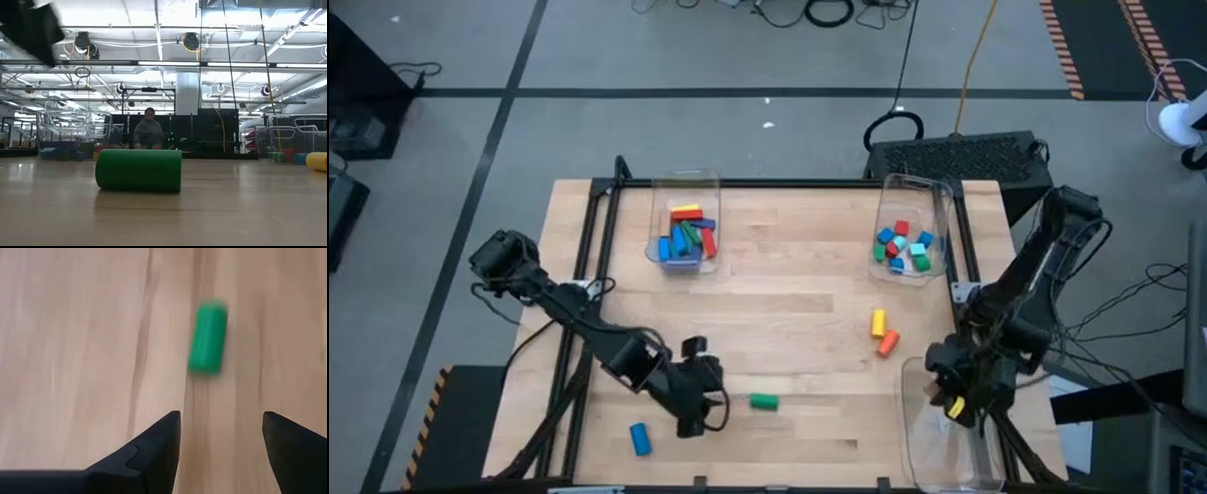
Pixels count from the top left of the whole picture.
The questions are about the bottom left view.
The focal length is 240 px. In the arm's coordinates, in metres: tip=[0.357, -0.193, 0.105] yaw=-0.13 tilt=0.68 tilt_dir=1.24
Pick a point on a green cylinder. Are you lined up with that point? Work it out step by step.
Green cylinder: at (208, 347)
Where the gripper would land if lowered straight down: (191, 442)
Gap right in the picture ≈ 0.011 m
Gap up in the picture ≈ 0.079 m
Picture right, in the arm's axes = (cos(yaw), sin(yaw)) = (cos(-0.13), sin(-0.13)) = (0.992, -0.130)
Picture up, in the arm's axes = (-sin(yaw), cos(yaw)) = (0.130, 0.992)
Move = gap right × picture right + gap up × picture up = 0.011 × (0.992, -0.130) + 0.079 × (0.130, 0.992) = (0.021, 0.077) m
Goal = tip + move = (0.357, -0.193) + (0.021, 0.077) = (0.378, -0.116) m
Length of the move = √(0.021² + 0.077²) = 0.080 m
Lined up (within 0.02 m)? 0.080 ≥ 0.02, so no
